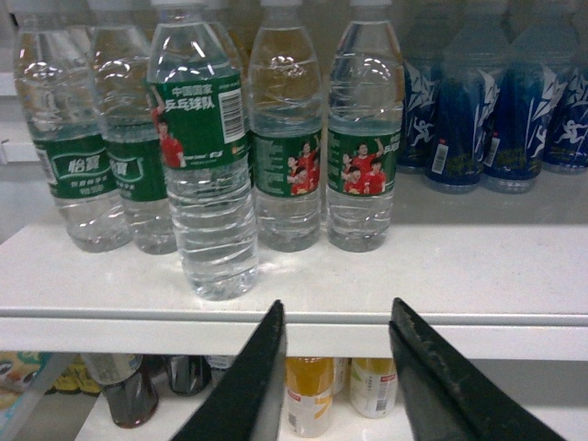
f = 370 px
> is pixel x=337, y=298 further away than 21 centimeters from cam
yes
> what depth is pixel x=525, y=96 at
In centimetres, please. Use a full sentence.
Pixel x=525, y=96 sits 40.7 centimeters from the camera.
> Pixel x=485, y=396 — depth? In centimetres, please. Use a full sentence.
From the lens, pixel x=485, y=396 is about 6.6 centimeters away.
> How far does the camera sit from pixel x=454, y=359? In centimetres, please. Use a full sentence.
The z-distance from the camera to pixel x=454, y=359 is 7.6 centimeters.
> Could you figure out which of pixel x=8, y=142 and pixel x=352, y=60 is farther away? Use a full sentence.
Of the two, pixel x=8, y=142 and pixel x=352, y=60, the farther is pixel x=8, y=142.
